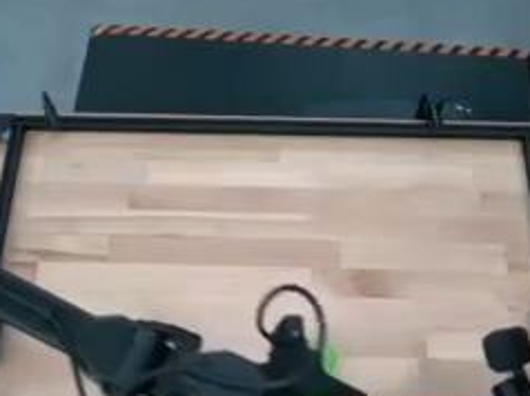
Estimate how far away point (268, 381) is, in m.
0.67
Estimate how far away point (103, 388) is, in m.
0.66
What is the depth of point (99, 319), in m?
0.66
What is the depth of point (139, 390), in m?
0.65
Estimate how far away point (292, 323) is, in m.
0.74
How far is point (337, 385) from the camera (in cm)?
73.2
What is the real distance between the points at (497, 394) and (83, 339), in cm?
42.0
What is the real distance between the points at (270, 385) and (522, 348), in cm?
27.9
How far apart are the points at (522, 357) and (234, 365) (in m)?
0.32
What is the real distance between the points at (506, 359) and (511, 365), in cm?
0.8
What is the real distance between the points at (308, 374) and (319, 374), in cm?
1.5
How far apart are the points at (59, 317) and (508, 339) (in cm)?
45.0
